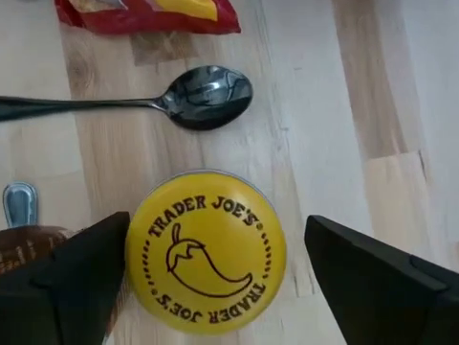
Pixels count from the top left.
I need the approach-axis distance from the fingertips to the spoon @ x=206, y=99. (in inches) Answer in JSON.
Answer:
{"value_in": 3.5}
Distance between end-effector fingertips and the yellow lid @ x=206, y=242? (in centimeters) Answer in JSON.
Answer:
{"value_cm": 2.2}
